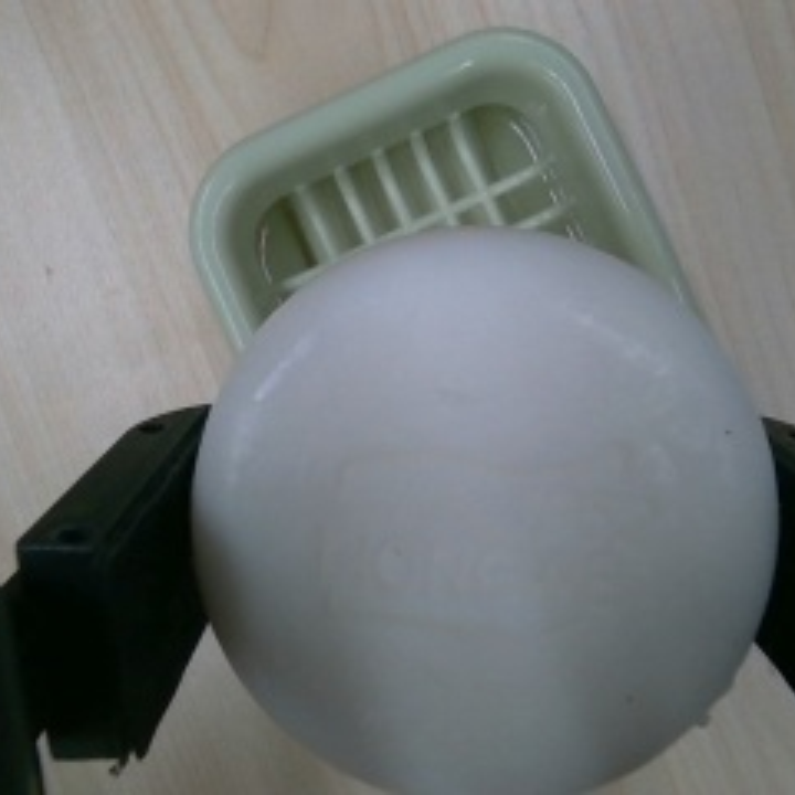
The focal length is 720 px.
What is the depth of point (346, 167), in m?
0.146
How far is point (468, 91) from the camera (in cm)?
13.9
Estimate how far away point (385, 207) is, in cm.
15.2
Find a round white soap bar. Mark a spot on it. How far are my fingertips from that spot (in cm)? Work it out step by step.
Where the fingertips would meet: at (450, 439), depth ≈ 11.2 cm
Round white soap bar: at (485, 478), depth ≈ 6.5 cm
Forward = object depth - fingertip depth = 6.5 - 11.2 = -4.7 cm
Right of the fingertips ≈ 0.0 cm
Down from the fingertips ≈ 0.1 cm
Straight-line distance = sqrt(forward^2 + right^2 + down^2) = sqrt((-4.7)^2 + 0.0^2 + 0.1^2) = 4.7 cm
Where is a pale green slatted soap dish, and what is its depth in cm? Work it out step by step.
Pixel: (468, 140)
Opposite edges: (196, 203), (631, 165)
Apparent size = sqrt((631 - 196)^2 + (203 - 165)^2) = 437 px
Real size ≈ 8.3 cm
Distance = focal length * real size / apparent size = 720 * 8.3 / 437 = 13.7 cm
